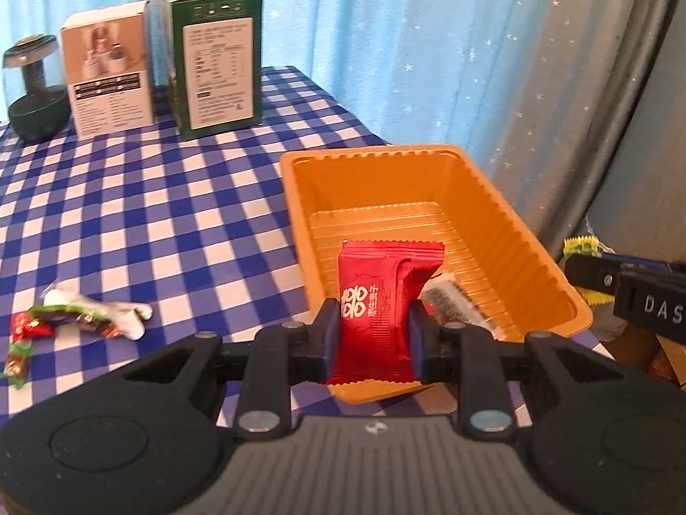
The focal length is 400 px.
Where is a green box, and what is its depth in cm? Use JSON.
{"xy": [210, 27], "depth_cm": 43.4}
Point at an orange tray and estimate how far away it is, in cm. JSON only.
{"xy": [372, 193], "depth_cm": 44.4}
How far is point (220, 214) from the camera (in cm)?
40.9
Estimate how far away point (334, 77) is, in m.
0.905
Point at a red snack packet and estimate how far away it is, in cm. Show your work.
Pixel: (381, 277)
Endpoints: (382, 379), (392, 241)
Size in pixels = sqrt((392 - 382)^2 + (379 - 241)^2) = 138 px
Real size ≈ 5.4 cm
Depth = focal length * real size / size in pixels = 400 * 5.4 / 138 = 15.7 cm
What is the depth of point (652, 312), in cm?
11.7
